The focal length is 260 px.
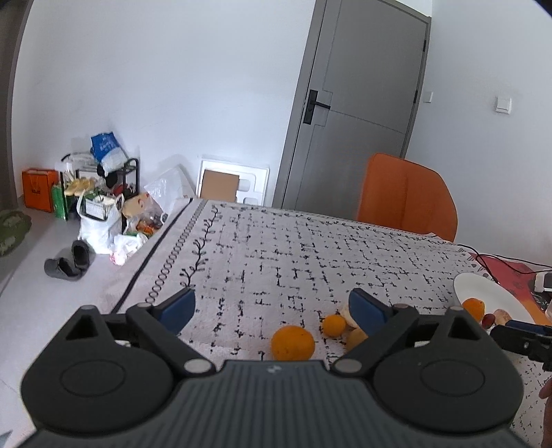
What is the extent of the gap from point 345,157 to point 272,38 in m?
0.951

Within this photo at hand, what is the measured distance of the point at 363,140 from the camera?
5.311 ft

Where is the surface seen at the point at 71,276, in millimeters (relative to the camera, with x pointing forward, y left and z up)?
(1074, 1116, -258)

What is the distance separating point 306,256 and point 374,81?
161.3 cm

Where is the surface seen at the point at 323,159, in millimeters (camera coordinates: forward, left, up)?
(1671, -331, 479)

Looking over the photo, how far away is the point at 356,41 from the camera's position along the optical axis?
130.5 centimetres

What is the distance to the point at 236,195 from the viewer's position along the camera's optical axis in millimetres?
1703

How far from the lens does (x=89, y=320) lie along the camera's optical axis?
0.073m

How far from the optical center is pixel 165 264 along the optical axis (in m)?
0.300

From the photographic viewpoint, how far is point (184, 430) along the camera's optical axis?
0.036 meters

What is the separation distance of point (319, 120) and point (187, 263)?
4.964 ft

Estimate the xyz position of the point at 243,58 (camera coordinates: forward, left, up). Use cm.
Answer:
(135.8, 19.5, 109.4)

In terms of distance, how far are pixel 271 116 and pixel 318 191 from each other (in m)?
0.610

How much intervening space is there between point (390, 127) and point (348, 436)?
1904 mm

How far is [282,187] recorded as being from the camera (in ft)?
5.738

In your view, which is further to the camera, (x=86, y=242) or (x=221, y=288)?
(x=86, y=242)

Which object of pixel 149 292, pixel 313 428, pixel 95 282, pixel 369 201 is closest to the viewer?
pixel 313 428

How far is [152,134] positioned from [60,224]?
1.027 m

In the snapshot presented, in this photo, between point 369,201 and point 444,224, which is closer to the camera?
point 369,201

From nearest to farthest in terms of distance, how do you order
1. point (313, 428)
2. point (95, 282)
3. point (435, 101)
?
1. point (313, 428)
2. point (95, 282)
3. point (435, 101)

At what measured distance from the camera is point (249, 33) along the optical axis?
1.278 m

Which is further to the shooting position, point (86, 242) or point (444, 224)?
point (86, 242)

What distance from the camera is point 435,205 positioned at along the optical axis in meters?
0.833
